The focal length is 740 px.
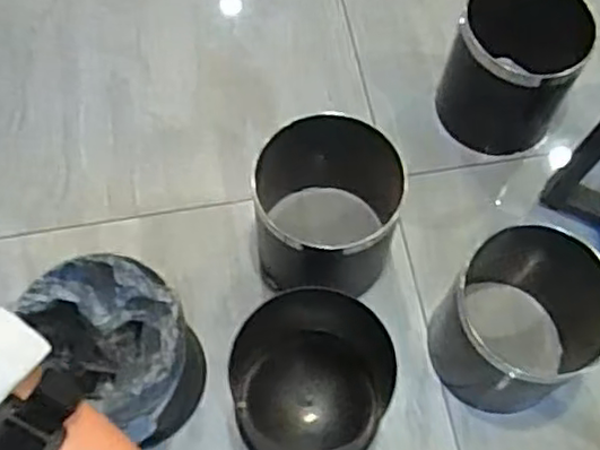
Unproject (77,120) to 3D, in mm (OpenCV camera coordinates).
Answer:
(-411, -193, 1394)

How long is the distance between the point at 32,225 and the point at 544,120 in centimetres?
89.7

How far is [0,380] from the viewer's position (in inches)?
13.14

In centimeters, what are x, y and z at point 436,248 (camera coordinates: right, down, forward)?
(24.5, 4.1, 131.5)

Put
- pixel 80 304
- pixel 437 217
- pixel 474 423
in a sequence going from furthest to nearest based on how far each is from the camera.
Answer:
1. pixel 437 217
2. pixel 474 423
3. pixel 80 304

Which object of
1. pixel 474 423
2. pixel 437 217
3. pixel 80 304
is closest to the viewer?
pixel 80 304

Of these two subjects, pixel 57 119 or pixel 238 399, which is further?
pixel 57 119

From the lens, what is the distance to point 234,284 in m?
1.24

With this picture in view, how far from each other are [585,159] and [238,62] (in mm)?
675

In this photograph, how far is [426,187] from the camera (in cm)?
133.5

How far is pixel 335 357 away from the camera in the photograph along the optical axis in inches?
45.93

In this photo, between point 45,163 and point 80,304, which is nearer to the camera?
point 80,304

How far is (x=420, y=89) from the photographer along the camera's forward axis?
142.5cm

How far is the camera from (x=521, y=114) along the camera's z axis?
4.189ft

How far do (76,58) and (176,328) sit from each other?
0.70 meters

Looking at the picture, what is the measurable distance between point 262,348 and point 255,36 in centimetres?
63.4

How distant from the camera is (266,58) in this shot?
1.45 metres

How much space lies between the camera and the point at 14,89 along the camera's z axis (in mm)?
1423

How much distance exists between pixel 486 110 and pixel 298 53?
15.48 inches

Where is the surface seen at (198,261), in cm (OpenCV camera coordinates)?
(-17.0, 6.2, 125.4)

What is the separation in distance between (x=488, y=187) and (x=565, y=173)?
14.5cm

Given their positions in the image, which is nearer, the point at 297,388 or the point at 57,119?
the point at 297,388

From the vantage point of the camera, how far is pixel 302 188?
1291 mm
